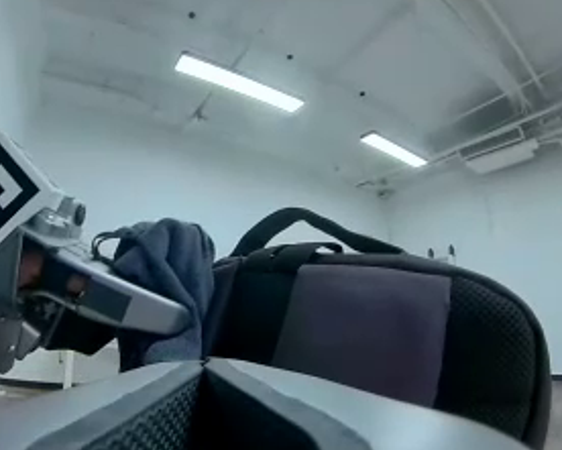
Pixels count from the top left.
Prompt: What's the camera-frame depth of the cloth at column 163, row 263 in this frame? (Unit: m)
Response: 0.198m

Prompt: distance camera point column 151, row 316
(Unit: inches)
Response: 7.4in

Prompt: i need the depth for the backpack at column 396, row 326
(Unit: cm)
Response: 15.2cm

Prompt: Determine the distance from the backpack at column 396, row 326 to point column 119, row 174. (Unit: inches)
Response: 136.8in

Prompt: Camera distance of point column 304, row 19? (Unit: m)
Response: 2.487m

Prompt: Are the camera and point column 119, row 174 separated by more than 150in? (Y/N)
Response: N

